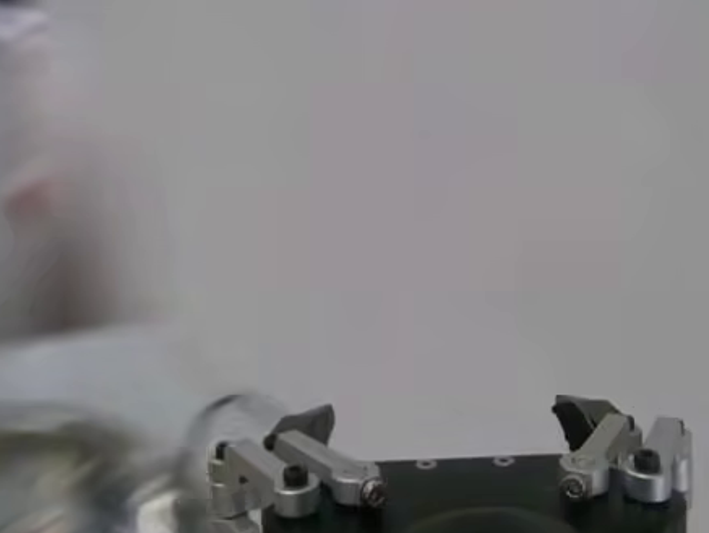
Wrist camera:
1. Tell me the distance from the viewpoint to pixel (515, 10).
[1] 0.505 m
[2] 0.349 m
[2]
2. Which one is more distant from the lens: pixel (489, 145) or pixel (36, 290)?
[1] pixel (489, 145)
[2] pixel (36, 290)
[2]
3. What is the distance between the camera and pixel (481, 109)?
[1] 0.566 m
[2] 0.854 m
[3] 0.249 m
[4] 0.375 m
[4]
